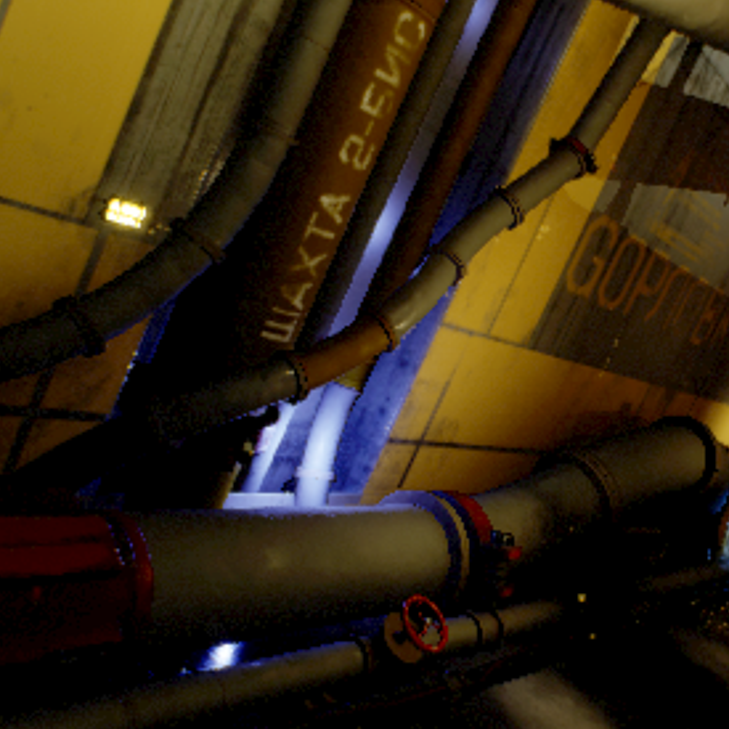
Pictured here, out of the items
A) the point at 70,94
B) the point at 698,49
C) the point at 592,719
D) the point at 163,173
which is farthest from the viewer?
the point at 698,49

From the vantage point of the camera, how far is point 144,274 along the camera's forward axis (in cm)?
472

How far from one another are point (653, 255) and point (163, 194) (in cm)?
559

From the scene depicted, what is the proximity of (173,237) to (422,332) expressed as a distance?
8.55ft

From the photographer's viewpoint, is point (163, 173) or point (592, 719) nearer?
point (163, 173)

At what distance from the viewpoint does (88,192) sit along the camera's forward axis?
15.1 ft

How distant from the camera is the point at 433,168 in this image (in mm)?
6182

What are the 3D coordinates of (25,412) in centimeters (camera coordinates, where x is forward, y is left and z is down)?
(493, 171, 25)

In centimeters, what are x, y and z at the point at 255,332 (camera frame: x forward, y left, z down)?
(534, 60, -19)

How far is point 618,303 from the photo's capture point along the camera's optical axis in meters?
8.58

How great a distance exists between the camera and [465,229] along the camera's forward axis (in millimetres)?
5997

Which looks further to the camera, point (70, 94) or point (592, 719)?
point (592, 719)

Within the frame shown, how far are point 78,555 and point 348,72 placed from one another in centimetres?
291

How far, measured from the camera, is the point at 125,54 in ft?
14.4

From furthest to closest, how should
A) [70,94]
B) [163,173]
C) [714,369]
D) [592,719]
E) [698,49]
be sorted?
[714,369] > [698,49] > [592,719] > [163,173] > [70,94]

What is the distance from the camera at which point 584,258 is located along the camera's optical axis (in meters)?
7.77

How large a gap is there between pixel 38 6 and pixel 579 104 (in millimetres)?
4135

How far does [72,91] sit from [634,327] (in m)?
6.47

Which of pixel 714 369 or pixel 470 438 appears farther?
pixel 714 369

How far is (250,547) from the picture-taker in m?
4.81

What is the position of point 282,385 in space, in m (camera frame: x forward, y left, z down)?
(5.03, 0.42, 0.12)

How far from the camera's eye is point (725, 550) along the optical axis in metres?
10.7

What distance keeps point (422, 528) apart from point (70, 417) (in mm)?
2325
